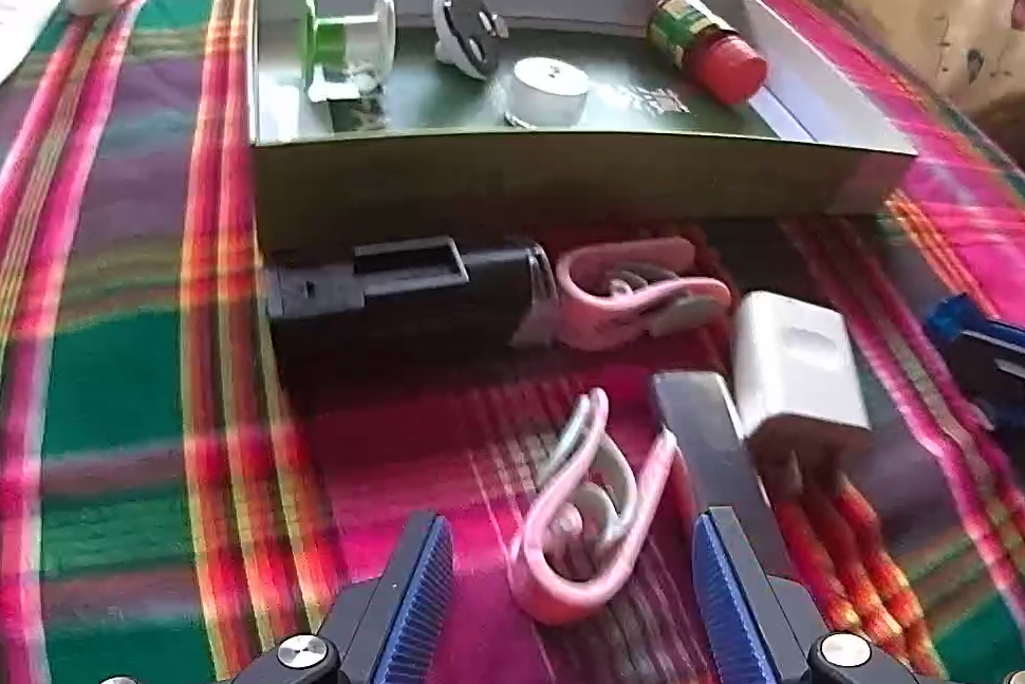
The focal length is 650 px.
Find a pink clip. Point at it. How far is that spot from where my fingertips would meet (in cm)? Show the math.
Where the fingertips would meet: at (568, 527), depth ≈ 13.1 cm
Pink clip: at (621, 294), depth ≈ 16.2 cm
Forward = object depth - fingertip depth = 16.2 - 13.1 = 3.1 cm
Right of the fingertips ≈ 1.3 cm
Down from the fingertips ≈ -5.1 cm
Total distance = √(forward² + right² + down²) = √(3.1² + 1.3² + (-5.1)²) = 6.1 cm
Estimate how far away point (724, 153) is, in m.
0.190
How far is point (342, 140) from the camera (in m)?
0.138
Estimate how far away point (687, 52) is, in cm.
26.3
